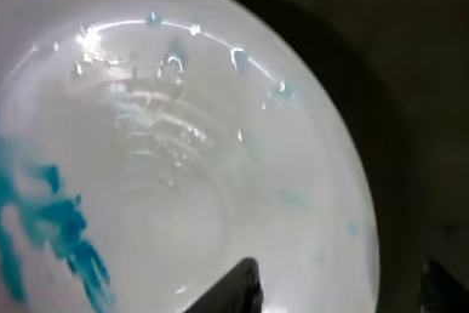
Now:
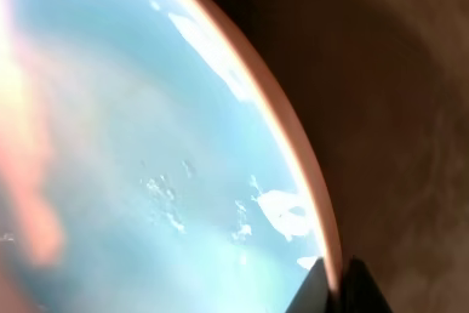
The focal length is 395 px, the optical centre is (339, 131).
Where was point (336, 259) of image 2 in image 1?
on the gripper
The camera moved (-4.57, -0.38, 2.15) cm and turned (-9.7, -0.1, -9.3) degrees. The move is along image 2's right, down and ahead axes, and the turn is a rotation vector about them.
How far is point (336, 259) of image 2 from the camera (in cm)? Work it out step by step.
Same point in image 1: it moves with the camera, so can't triangulate
Depth: about 9.2 cm
